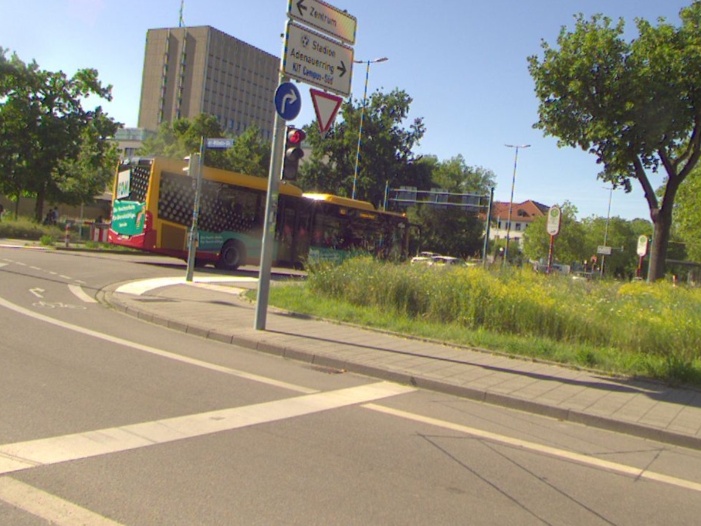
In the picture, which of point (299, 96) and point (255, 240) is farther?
point (255, 240)

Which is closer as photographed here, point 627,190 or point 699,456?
point 699,456

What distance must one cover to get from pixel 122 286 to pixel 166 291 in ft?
3.54

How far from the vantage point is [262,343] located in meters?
11.0

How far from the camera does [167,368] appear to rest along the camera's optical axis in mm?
8730

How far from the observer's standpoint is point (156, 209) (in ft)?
76.1

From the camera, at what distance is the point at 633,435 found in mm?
8316

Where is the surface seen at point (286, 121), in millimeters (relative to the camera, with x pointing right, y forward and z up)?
(-1015, 12067, 2155)

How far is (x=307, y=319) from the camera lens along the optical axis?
560 inches

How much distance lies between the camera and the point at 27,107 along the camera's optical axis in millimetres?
53142

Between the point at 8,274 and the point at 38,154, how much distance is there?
35.9 meters

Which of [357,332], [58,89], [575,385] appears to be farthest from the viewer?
[58,89]

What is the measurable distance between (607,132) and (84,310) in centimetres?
1813

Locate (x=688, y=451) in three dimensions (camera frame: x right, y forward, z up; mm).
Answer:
(3457, 7827, -1859)

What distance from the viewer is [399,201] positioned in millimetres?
73985

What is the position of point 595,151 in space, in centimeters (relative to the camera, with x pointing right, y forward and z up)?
(830, 2581, 361)

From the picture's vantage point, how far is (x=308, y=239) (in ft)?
93.6

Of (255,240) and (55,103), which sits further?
(55,103)

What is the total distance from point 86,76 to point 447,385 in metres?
51.9

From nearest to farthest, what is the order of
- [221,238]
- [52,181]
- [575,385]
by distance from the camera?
[575,385], [221,238], [52,181]

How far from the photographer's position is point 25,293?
14.4 metres

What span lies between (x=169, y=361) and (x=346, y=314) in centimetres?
535

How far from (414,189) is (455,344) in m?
61.5
